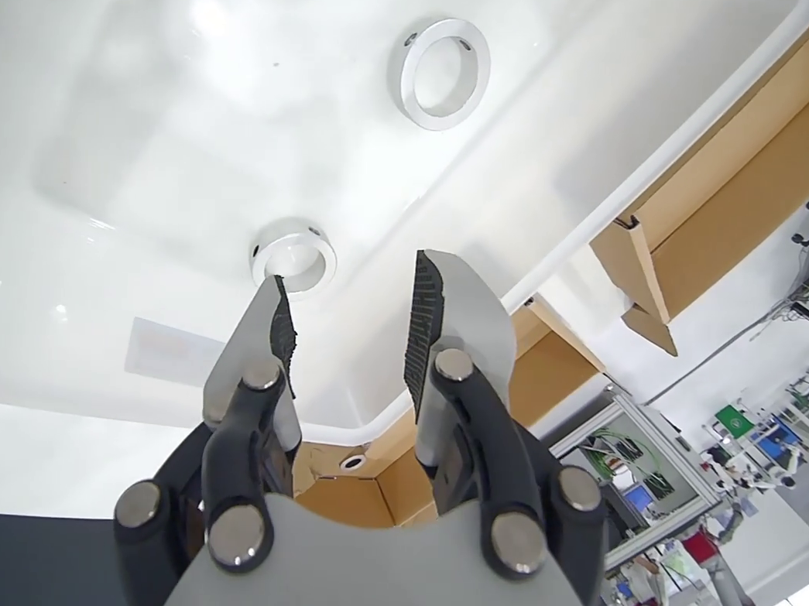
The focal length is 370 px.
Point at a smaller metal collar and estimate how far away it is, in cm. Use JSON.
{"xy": [296, 255], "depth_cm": 23.1}
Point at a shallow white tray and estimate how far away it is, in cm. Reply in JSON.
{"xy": [22, 292], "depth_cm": 18.6}
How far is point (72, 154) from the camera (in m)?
0.157
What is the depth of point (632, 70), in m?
0.231
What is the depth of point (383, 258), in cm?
25.8
